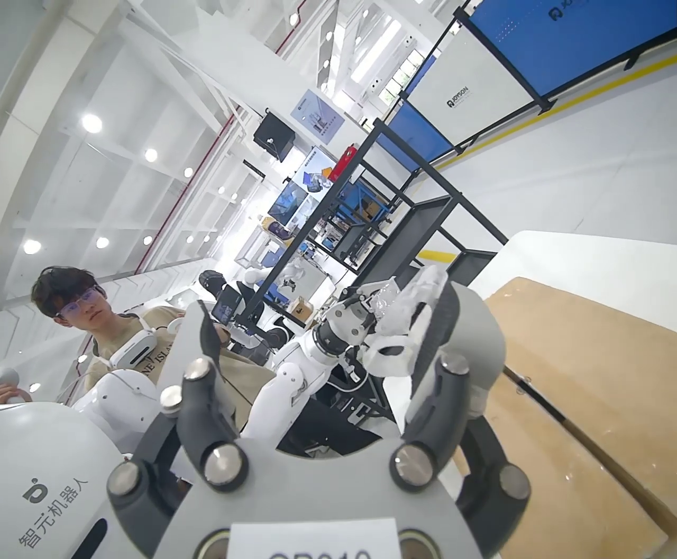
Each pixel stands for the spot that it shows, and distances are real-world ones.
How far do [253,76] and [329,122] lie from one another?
1.260m

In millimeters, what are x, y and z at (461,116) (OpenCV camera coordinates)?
(1432, -1775, 2627)

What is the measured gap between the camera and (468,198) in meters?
2.237

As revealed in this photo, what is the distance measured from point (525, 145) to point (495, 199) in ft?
1.975

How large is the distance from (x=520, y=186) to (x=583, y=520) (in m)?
2.064

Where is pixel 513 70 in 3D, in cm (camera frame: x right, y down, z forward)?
(149.0, -169.8, 186.2)

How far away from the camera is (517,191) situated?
5.485ft

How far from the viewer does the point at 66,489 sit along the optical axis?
25.0cm

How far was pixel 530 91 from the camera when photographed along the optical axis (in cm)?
189.3

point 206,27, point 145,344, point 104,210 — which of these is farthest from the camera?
point 104,210

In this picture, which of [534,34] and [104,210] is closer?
[534,34]

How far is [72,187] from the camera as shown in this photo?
3.491 metres

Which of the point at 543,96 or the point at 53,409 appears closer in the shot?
the point at 53,409

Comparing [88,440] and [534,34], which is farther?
[534,34]

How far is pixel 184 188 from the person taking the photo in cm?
542.5

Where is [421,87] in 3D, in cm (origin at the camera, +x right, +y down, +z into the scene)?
(103.5, -214.8, 270.3)

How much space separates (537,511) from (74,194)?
5.373 meters

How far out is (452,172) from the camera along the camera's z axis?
117.49 inches

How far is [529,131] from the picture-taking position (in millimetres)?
1992

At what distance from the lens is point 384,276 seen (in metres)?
0.936

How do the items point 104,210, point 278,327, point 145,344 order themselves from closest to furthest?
1. point 145,344
2. point 278,327
3. point 104,210

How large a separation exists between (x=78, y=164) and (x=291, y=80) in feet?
10.559

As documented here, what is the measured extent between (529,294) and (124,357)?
1.026 metres
